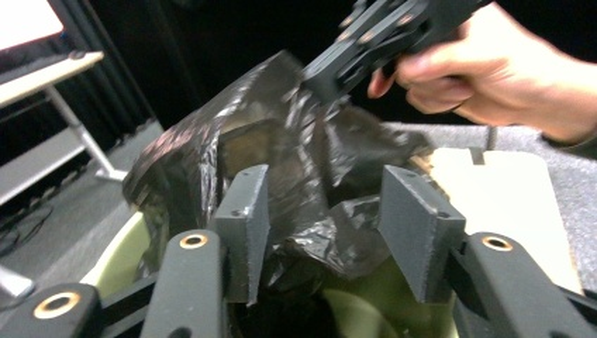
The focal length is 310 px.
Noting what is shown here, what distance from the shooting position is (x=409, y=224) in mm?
85

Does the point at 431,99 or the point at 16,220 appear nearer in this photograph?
the point at 431,99

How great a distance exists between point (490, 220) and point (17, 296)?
1.843 m

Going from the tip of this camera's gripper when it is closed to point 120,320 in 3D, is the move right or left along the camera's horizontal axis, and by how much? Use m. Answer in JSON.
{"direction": "left", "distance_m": 0.046}

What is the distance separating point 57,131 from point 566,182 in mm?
2661

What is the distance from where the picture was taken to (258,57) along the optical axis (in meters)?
1.473

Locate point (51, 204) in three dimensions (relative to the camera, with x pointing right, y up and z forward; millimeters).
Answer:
(-1533, -221, 1879)

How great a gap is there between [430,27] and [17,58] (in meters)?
2.212

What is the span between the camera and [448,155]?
19.56 inches

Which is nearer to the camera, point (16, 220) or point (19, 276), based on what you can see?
point (19, 276)

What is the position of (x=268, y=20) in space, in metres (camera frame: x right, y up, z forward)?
(-0.133, 0.651, 1.332)

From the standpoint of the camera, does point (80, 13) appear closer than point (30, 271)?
No

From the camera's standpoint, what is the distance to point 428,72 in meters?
0.193

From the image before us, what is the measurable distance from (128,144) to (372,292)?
244.7 cm

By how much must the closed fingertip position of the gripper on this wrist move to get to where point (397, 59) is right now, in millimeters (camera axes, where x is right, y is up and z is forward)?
(55, 79, 86)

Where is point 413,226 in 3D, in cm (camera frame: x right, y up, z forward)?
(3.1, -1.5, 8.3)

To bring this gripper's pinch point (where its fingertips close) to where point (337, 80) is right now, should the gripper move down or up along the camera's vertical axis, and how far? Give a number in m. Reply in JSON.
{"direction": "up", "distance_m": 0.060}

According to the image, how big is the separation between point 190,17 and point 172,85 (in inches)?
13.15

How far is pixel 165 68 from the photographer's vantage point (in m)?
1.486

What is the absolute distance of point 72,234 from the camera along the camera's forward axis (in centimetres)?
161.0

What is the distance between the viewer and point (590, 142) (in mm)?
235

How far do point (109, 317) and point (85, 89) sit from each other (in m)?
2.523

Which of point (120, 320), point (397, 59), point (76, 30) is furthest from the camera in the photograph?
point (76, 30)

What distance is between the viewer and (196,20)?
1.436 metres

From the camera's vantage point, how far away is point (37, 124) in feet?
5.838

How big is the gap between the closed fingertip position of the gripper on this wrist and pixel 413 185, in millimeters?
34

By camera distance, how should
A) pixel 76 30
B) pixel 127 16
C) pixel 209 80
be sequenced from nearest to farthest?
pixel 127 16
pixel 209 80
pixel 76 30
